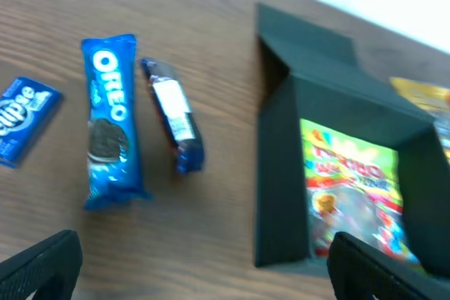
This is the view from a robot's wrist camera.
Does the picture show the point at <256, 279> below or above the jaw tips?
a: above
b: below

b

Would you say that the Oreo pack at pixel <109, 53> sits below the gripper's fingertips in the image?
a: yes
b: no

b

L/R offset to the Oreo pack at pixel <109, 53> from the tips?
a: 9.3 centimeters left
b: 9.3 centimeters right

a

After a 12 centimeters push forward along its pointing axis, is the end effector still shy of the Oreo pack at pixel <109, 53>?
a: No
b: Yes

b

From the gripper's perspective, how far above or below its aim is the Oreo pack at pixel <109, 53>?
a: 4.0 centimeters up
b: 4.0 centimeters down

a

